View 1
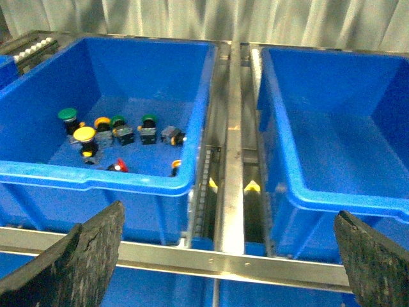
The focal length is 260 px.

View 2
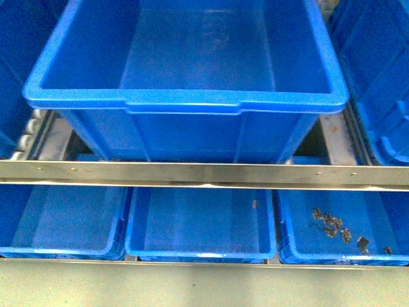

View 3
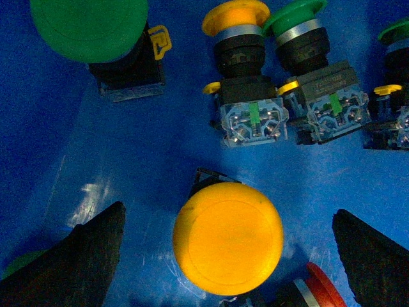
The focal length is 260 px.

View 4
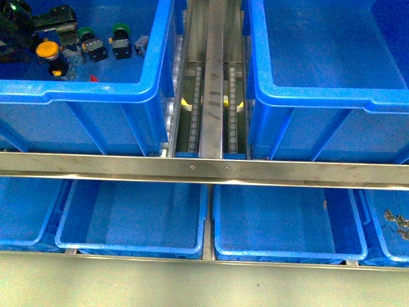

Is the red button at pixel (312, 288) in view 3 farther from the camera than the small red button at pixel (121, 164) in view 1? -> No.
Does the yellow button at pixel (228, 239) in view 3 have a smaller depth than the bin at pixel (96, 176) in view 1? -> Yes.
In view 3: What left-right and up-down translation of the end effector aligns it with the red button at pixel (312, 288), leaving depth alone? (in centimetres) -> 5.2 cm right; 6.4 cm down.
